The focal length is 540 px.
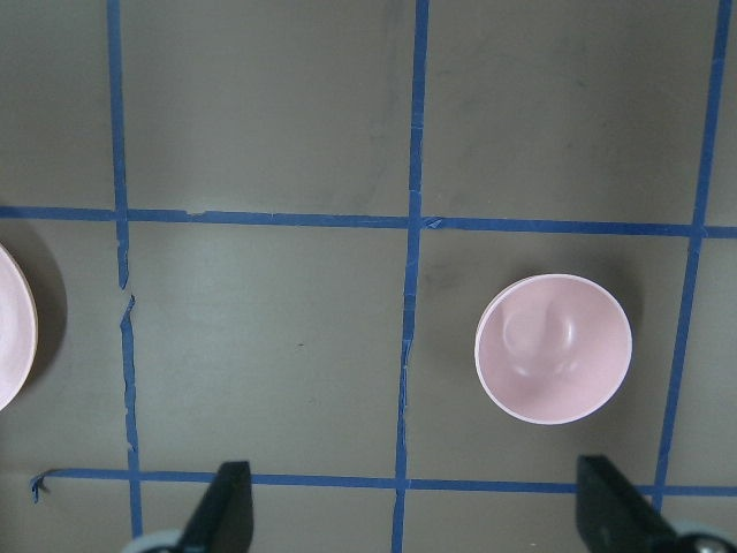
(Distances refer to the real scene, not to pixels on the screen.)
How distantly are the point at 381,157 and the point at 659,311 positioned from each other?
0.270 m

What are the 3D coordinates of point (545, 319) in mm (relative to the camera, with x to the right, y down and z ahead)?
(149, 35, 456)

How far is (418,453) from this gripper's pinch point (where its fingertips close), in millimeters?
335

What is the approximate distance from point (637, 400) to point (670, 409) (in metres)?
0.031

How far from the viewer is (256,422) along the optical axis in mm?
475

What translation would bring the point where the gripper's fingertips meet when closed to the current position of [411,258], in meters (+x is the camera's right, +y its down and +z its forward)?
(0.023, -0.075, 0.288)

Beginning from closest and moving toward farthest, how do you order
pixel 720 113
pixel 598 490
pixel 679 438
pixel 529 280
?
pixel 598 490 < pixel 529 280 < pixel 720 113 < pixel 679 438

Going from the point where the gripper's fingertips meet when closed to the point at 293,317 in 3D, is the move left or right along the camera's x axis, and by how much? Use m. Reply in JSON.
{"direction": "left", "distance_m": 0.078}

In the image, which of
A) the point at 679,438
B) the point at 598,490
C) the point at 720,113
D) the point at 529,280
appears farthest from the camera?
the point at 679,438

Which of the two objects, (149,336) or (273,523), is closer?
(149,336)

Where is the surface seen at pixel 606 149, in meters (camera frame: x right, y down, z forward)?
(0.191, -0.104, 0.431)

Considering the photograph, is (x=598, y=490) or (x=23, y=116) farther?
(x=23, y=116)

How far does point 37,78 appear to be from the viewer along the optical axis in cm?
42.5

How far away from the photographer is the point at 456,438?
0.477m

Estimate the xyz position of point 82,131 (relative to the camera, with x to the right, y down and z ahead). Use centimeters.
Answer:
(-23.3, -11.9, 43.2)

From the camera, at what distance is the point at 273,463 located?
0.482 metres

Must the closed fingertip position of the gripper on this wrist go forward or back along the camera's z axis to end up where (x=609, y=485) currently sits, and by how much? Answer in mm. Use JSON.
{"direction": "back", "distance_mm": 34}

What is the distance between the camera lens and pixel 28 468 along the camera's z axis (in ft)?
1.592

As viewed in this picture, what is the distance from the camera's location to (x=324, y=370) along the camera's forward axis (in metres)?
0.466

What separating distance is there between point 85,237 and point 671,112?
19.26 inches

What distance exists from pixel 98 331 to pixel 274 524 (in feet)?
0.773

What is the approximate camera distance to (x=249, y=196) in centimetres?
43.9

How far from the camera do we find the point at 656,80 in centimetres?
42.1

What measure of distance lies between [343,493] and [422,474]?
0.241 feet

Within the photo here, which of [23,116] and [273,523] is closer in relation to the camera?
[23,116]

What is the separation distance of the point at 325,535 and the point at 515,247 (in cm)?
31.4

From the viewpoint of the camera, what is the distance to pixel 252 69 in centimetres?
42.2
